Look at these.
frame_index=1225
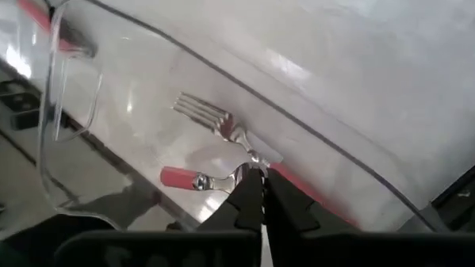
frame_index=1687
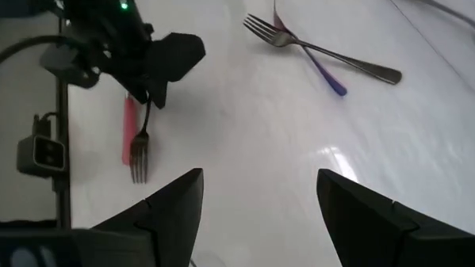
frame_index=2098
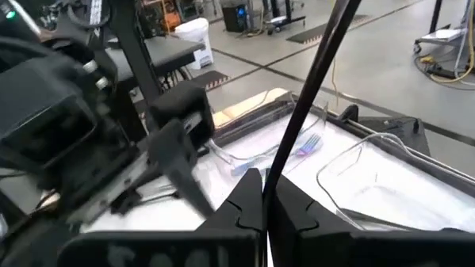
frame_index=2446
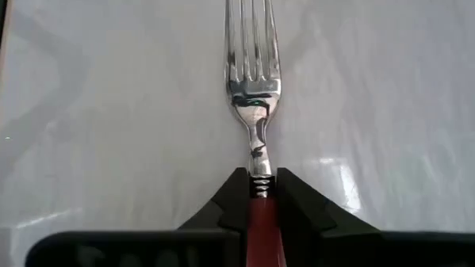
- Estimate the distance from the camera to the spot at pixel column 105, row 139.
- 11.9 centimetres
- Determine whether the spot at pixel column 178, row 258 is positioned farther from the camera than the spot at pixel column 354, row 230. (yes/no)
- No
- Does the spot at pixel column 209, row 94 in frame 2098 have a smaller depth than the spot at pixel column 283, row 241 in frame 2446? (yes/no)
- No
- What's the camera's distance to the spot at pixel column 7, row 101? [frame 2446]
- 12.6 centimetres
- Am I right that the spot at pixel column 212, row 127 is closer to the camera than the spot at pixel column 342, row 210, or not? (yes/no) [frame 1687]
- No
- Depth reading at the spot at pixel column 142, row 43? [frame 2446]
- 13.0 centimetres
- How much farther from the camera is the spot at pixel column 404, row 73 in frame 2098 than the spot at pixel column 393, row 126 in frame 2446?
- 232.1 centimetres
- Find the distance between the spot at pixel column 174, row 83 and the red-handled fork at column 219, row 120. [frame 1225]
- 6.3 centimetres
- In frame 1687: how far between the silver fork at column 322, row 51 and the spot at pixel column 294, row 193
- 19.2 centimetres
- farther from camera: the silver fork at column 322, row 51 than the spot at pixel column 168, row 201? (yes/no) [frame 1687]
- Yes
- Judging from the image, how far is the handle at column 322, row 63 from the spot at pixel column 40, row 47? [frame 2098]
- 19.0 centimetres
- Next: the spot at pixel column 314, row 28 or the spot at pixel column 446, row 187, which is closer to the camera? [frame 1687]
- The spot at pixel column 446, row 187
